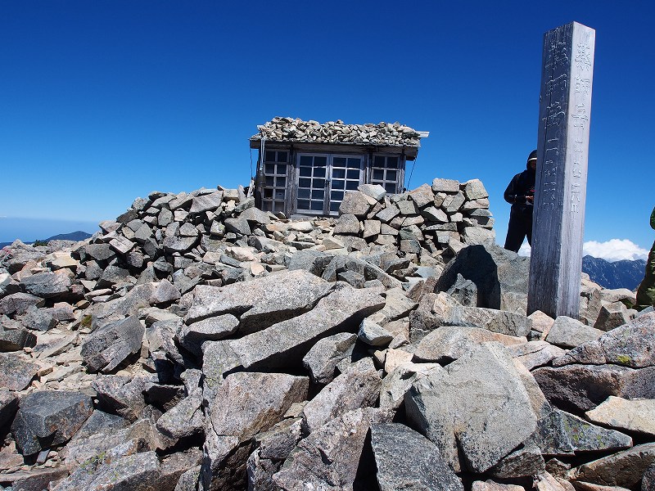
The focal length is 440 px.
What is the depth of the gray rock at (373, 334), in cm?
428.9
